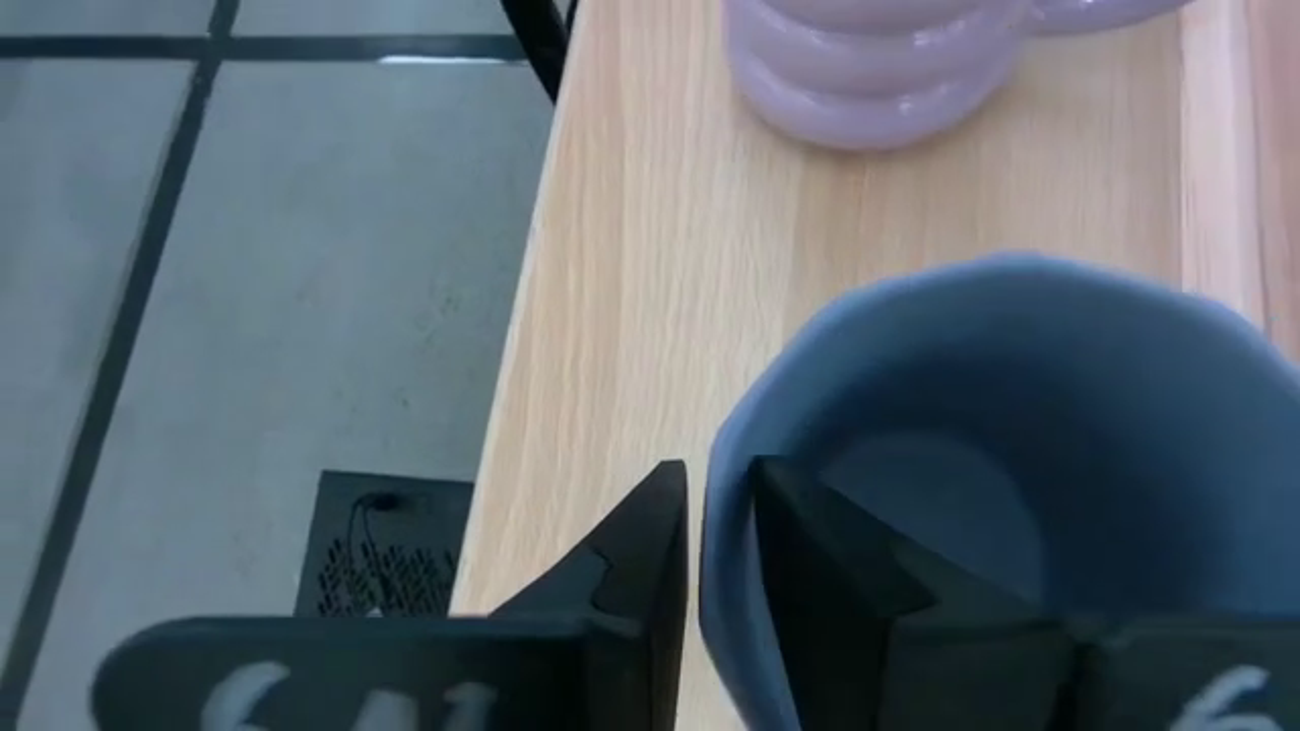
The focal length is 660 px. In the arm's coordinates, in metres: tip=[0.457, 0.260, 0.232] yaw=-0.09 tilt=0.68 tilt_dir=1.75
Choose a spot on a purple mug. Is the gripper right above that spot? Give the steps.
Purple mug: pixel (864, 72)
Going straight down, the gripper lands at: (755, 525)
Offset right in the image ≈ 0.036 m
Offset up in the image ≈ 0.111 m
Image right, in the arm's axes = (cos(yaw), sin(yaw)) = (cos(-0.09), sin(-0.09)) = (0.996, -0.090)
Image up, in the arm's axes = (-sin(yaw), cos(yaw)) = (0.090, 0.996)
Move = offset right × image right + offset up × image up = 0.036 × (0.996, -0.090) + 0.111 × (0.090, 0.996) = (0.046, 0.107) m
New position = tip + move = (0.457, 0.260) + (0.046, 0.107) = (0.503, 0.367) m
Length of the move = √(0.046² + 0.107²) = 0.116 m
Lined up (within 0.02 m)? 0.116 ≥ 0.02, so no
